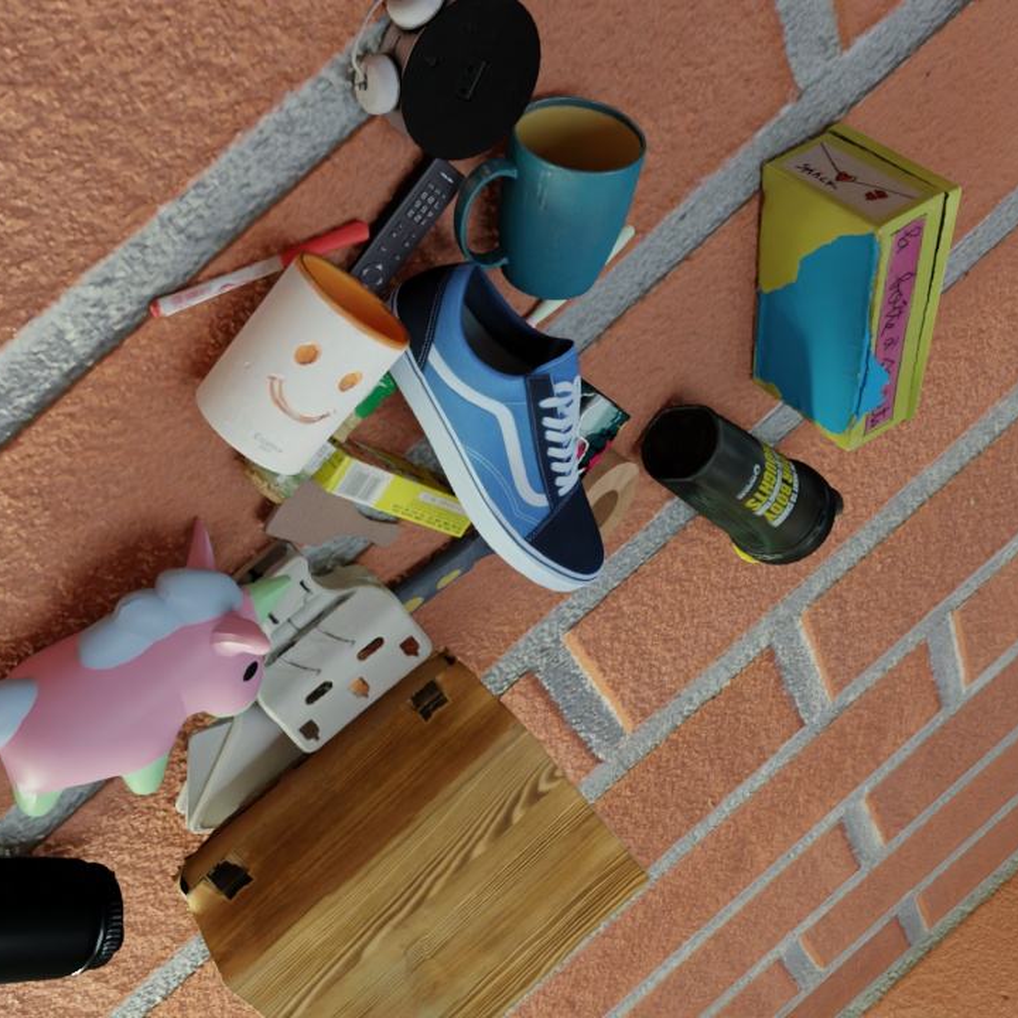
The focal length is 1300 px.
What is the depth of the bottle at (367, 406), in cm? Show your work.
Edges: (250, 481), (396, 387)
True span parallel to the image plane ≈ 11.2 cm
Span in pixels = sqrt((396 - 250)^2 + (481 - 387)^2) = 174 px
Distance = focal length * true span / span in pixels = 1300 * 11.2 / 174 = 83.7 cm
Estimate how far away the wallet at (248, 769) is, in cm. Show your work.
Edges: (176, 809), (278, 726)
True span parallel to the image plane ≈ 10.1 cm
Span in pixels = sqrt((278 - 176)^2 + (809 - 726)^2) = 132 px
Distance = focal length * true span / span in pixels = 1300 * 10.1 / 132 = 99.5 cm
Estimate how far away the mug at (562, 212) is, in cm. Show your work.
Edges: (612, 107), (508, 282)
True span parallel to the image plane ≈ 12.7 cm
Span in pixels = sqrt((612 - 508)^2 + (282 - 107)^2) = 204 px
Distance = focal length * true span / span in pixels = 1300 * 12.7 / 204 = 80.9 cm
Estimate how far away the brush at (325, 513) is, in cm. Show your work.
Edges: (289, 495), (387, 546)
True span parallel to the image plane ≈ 7.9 cm
Span in pixels = sqrt((387 - 289)^2 + (546 - 495)^2) = 110 px
Distance = focal length * true span / span in pixels = 1300 * 7.9 / 110 = 93.4 cm
